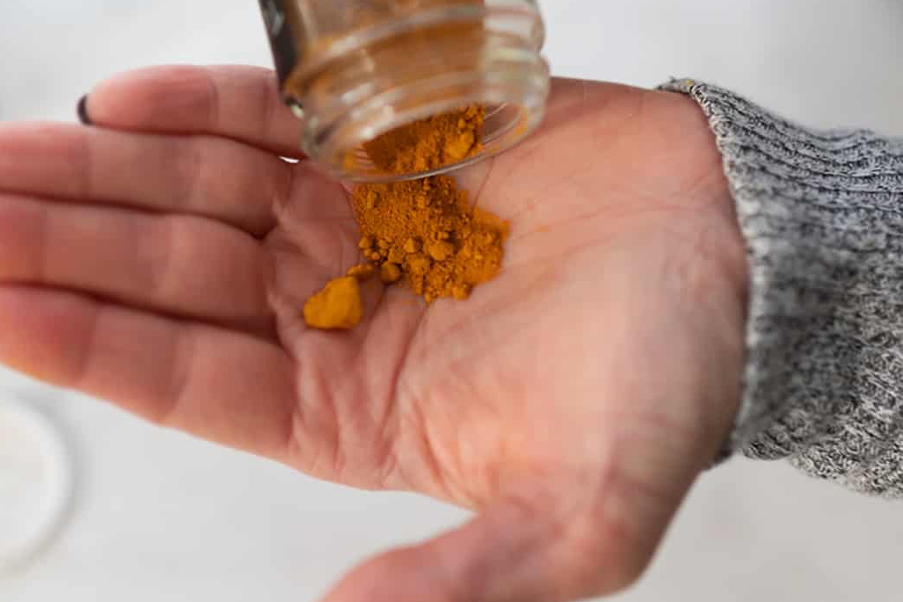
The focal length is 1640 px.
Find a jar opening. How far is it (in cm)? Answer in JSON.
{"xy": [424, 97], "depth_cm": 29.8}
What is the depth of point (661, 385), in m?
0.293
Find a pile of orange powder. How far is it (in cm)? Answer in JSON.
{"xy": [416, 224], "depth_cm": 34.0}
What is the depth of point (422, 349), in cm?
32.9
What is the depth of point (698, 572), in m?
0.434
